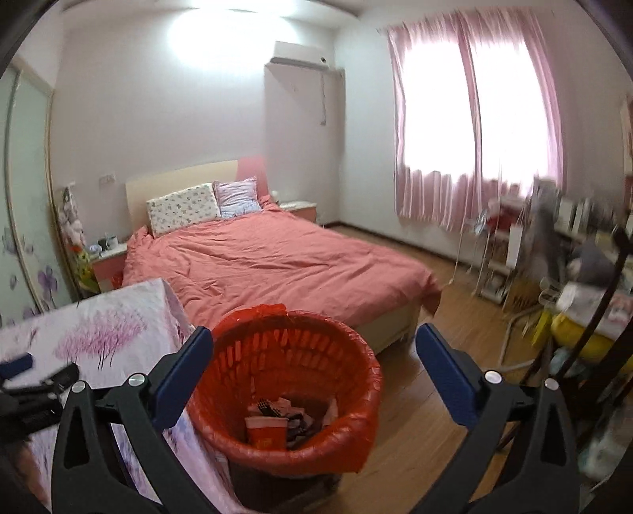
Say whether the round orange-red plastic lattice basket at (356, 356) sits closer to the lens than the coral-covered bed at (277, 257) does.
Options: Yes | No
Answer: Yes
Please determine how far apart the round orange-red plastic lattice basket at (356, 356) and the coral-covered bed at (277, 257) are.
Options: 2.79 m | 1.02 m | 4.62 m | 1.68 m
Answer: 1.02 m
So how far away from us is pixel (336, 446) in this picture?
Options: 0.36 m | 0.20 m
Answer: 0.20 m
